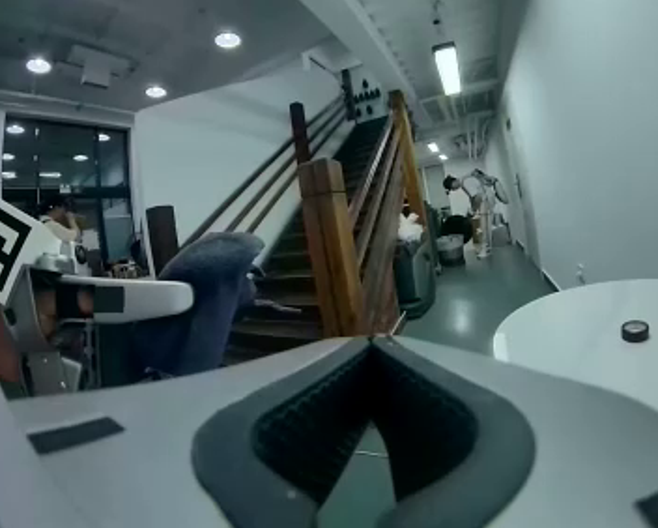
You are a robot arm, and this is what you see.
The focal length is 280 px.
the surface at (513, 272) distance from lens - 8.9ft
depth reading for the surface at (154, 169) - 5.6ft
3D dist the surface at (311, 287) to the surface at (513, 272) - 7.2ft
nearer to lens (the surface at (572, 154) / the surface at (466, 154)) - the surface at (572, 154)
